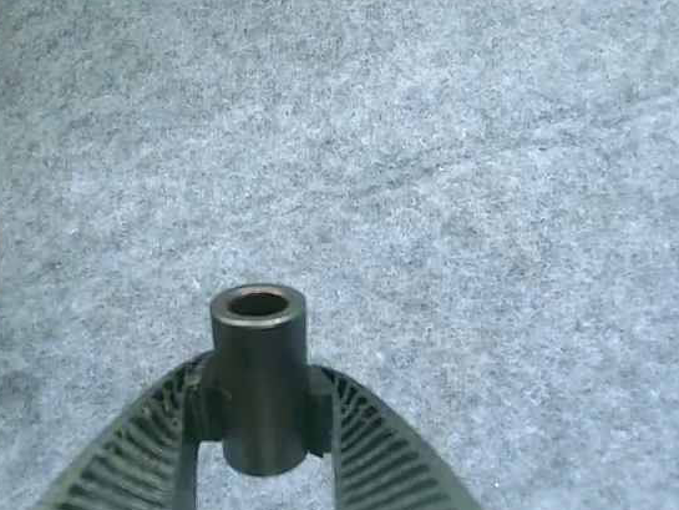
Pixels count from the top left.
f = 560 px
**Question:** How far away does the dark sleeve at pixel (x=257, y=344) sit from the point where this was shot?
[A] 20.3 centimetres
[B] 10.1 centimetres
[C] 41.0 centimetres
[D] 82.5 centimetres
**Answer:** B

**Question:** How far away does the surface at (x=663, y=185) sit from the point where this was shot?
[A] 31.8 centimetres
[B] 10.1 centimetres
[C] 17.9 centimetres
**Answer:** C

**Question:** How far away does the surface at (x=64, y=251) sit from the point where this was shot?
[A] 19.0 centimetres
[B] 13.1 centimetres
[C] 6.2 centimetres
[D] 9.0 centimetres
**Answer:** A

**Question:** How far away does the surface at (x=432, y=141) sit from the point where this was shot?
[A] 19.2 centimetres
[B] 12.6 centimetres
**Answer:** A

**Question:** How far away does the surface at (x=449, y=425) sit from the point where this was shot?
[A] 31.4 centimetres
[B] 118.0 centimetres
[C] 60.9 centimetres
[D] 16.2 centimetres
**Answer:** D

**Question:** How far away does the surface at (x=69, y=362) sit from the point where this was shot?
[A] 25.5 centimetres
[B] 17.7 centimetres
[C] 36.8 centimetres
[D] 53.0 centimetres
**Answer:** B

